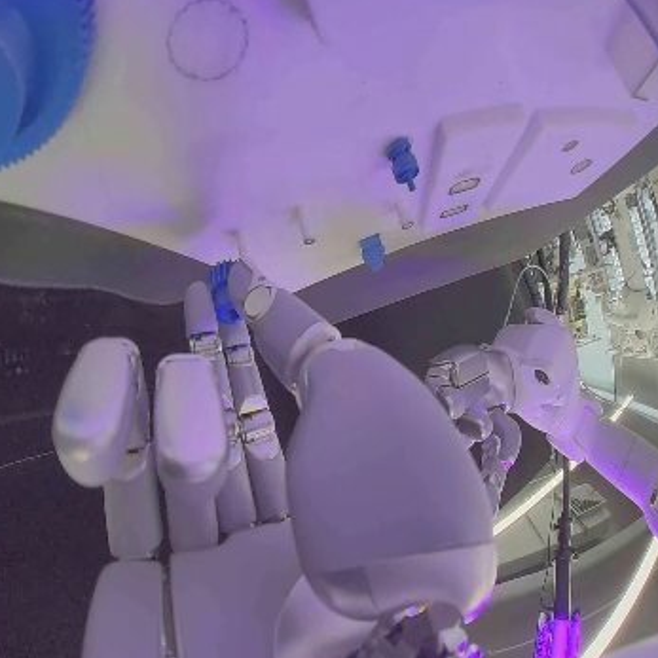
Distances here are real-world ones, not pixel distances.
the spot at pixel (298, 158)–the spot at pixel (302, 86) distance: 4 cm
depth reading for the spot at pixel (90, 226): 9 cm
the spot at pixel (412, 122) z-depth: 11 cm
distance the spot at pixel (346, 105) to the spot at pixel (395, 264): 27 cm
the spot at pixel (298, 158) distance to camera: 12 cm
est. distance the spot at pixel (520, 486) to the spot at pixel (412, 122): 167 cm
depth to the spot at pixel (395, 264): 35 cm
